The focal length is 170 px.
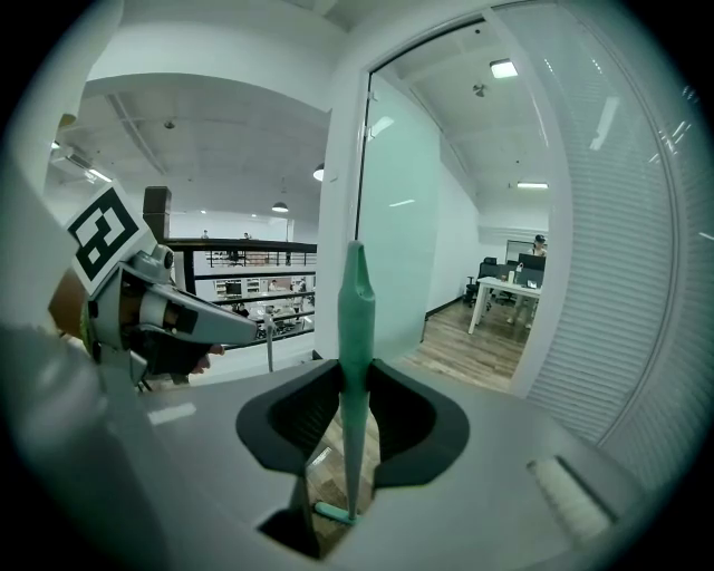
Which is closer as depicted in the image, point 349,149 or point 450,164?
point 349,149

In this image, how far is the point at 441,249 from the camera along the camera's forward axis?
9.189 ft

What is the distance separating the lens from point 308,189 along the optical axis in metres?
5.23

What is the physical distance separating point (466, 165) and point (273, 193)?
5610 mm

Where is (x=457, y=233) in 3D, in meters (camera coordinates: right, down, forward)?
(2.136, -0.998, 3.227)

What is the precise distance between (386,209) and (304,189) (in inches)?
208.58

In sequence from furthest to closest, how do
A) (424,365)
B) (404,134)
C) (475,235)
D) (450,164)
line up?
1. (475,235)
2. (450,164)
3. (424,365)
4. (404,134)

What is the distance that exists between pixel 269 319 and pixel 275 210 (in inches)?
215.03

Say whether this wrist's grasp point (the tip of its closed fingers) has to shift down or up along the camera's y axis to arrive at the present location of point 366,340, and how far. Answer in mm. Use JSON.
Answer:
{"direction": "up", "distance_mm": 18}

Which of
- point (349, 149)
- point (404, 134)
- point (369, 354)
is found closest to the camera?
point (369, 354)

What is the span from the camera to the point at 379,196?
103.3 cm

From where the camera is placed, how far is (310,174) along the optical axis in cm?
445.6

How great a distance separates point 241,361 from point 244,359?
0.03m

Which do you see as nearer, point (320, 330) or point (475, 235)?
point (320, 330)

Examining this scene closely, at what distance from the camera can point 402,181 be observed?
1.13 metres

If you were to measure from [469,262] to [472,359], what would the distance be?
3255mm

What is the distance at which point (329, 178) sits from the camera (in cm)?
108.9

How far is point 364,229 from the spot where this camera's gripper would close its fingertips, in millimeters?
973

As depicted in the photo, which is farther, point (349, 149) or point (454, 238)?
point (454, 238)

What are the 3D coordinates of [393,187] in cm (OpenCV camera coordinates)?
(24.9, -65.3, 109.0)

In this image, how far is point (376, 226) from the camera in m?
1.06

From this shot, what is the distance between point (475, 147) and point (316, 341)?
4.61m

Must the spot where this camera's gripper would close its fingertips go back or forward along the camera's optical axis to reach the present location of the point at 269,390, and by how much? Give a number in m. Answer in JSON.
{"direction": "back", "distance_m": 0.044}

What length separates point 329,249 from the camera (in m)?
1.12

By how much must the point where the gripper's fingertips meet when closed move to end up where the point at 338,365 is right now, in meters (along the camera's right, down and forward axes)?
(-0.005, 0.000, -0.008)

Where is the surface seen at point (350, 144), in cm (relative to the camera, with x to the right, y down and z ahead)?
(-4.5, -87.5, 91.2)

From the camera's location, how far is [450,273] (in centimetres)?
321.4
